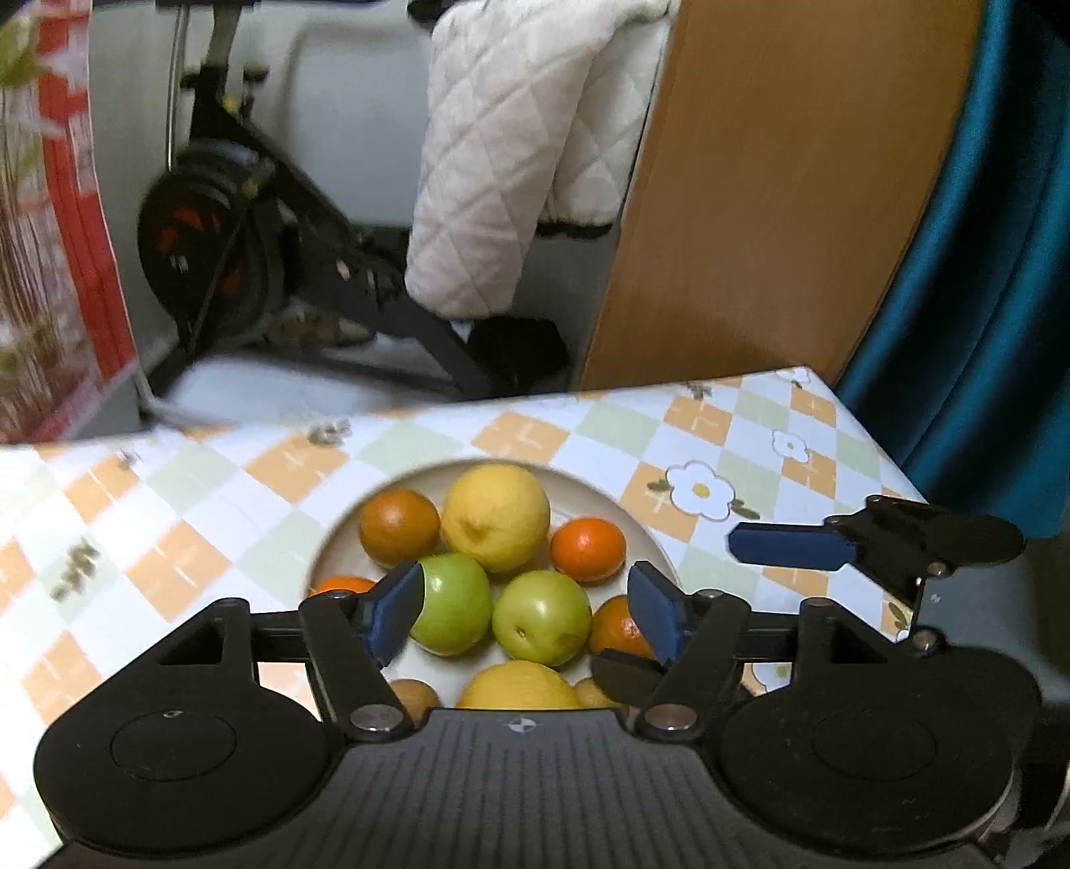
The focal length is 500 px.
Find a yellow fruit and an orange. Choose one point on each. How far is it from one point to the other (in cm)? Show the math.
Yellow fruit: at (495, 511), depth ≈ 23.4 cm
Orange: at (588, 547), depth ≈ 26.0 cm
Difference in the image plane ≈ 5.3 cm
Depth difference = 26.0 - 23.4 = 2.6 cm
Distance = sqrt(difference in the image plane^2 + depth difference^2) = sqrt(5.3^2 + 2.6^2) = 5.9 cm
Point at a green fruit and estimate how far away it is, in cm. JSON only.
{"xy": [455, 617], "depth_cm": 21.3}
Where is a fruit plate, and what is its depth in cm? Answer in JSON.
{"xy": [570, 496], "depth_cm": 29.9}
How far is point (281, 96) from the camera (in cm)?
86.8
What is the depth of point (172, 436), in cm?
31.0
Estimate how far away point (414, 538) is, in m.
0.242
